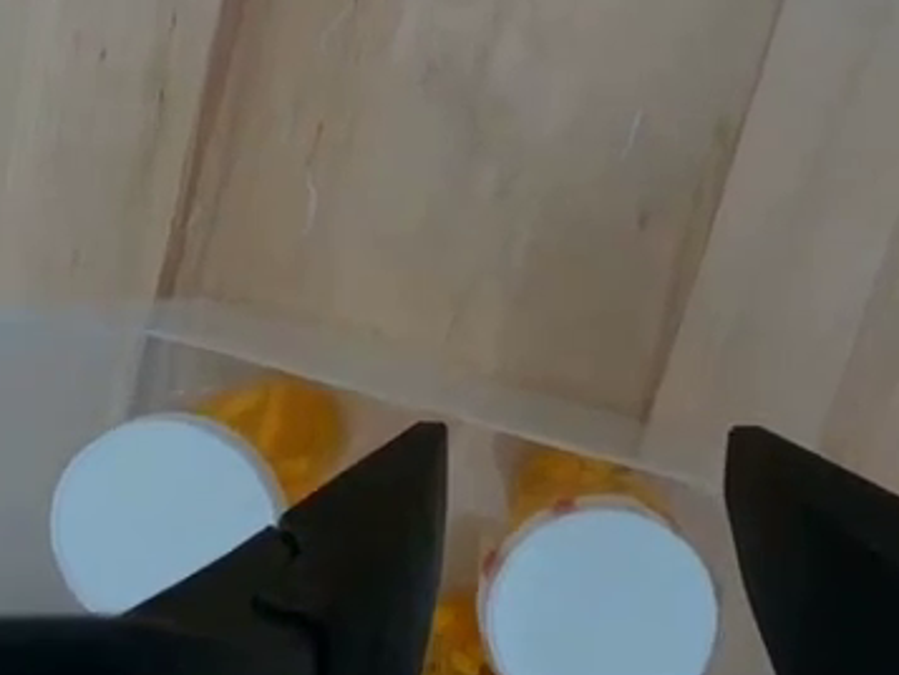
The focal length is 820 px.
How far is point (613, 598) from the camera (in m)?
0.16
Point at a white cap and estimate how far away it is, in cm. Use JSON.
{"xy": [169, 494], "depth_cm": 15.5}
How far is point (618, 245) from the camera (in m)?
0.22
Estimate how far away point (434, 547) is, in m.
0.10
